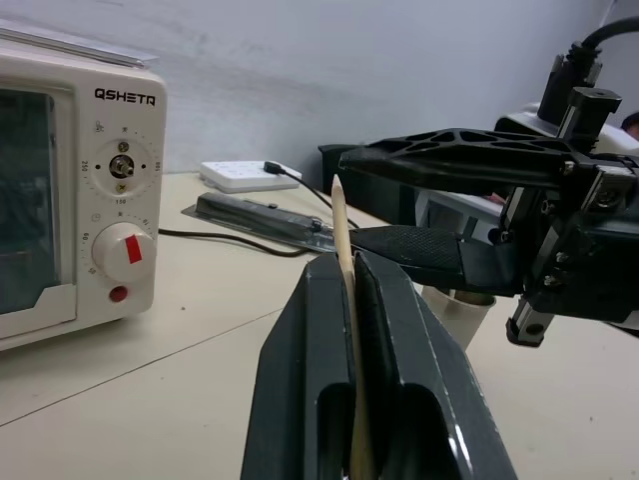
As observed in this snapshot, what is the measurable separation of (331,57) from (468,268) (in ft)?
2.55

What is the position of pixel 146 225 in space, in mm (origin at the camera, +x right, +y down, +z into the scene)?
(-116, -11, 266)

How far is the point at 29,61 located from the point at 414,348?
0.704 feet

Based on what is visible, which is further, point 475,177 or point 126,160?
point 126,160

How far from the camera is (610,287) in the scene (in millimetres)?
145

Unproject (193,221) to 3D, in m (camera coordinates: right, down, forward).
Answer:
(-0.164, -0.027, 0.522)

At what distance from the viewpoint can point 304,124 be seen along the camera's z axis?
85.6 centimetres

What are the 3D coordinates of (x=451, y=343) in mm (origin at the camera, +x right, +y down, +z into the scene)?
(22, 17, 66)

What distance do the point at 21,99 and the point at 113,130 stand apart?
47mm

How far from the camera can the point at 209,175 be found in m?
0.69

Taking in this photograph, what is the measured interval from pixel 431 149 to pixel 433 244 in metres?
0.05

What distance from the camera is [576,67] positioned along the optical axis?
0.17 metres

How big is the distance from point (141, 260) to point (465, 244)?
0.665 ft

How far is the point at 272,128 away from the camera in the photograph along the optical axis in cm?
80.9

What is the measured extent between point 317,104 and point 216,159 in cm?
26.0

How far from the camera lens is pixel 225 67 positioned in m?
0.69

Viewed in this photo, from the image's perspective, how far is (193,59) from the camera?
0.65 m

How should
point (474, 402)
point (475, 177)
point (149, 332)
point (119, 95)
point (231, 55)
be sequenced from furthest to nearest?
point (231, 55), point (149, 332), point (119, 95), point (475, 177), point (474, 402)

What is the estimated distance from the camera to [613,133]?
0.15m

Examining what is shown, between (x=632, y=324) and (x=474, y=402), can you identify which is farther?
(x=632, y=324)

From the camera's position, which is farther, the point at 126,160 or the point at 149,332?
the point at 149,332

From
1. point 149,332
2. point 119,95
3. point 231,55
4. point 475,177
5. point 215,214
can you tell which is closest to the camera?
point 475,177

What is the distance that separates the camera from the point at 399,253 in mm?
170
